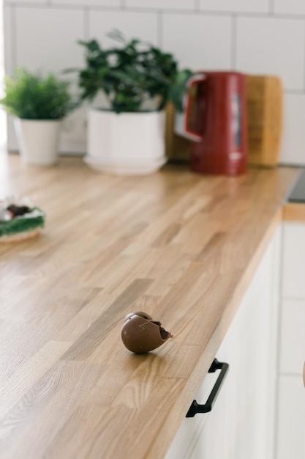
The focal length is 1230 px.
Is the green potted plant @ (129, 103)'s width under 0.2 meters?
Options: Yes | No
No
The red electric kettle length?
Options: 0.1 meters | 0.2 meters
0.2 meters
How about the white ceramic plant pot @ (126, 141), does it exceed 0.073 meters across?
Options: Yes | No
Yes
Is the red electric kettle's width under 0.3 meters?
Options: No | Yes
Yes
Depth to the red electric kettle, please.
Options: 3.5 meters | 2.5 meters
2.5 meters
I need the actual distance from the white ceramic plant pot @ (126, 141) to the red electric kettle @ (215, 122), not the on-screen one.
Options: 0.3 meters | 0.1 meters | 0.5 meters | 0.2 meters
0.2 meters
